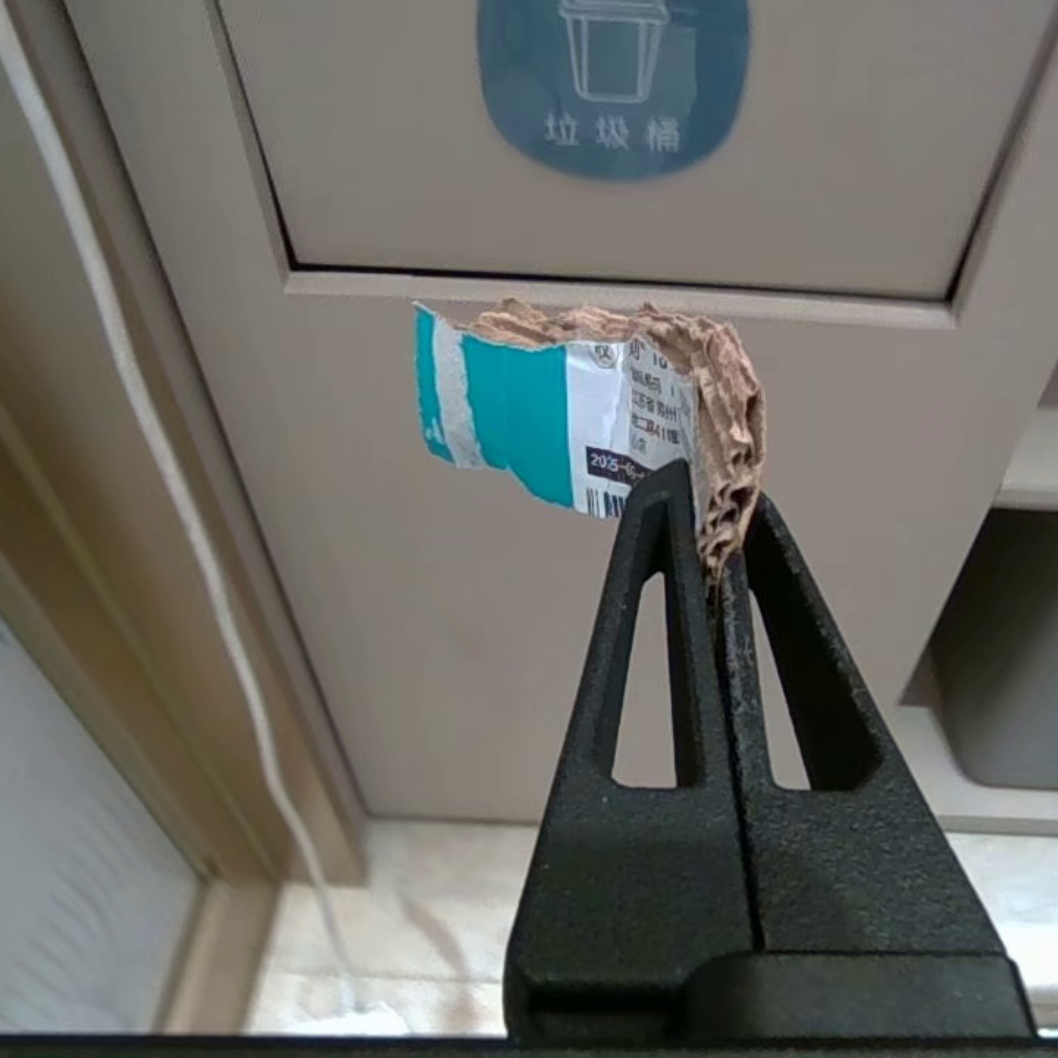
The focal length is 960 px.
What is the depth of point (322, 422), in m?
0.49
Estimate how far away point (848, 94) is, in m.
0.36
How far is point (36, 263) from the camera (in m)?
0.37
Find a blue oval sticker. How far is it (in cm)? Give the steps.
Location: (610, 71)
Endpoints: (482, 90), (742, 90)
Apparent span = 742 - 482 = 260 px
Physical span: about 10.0 cm
Depth = focal length * physical span / apparent span = 960 * 10.0 / 260 = 36.9 cm
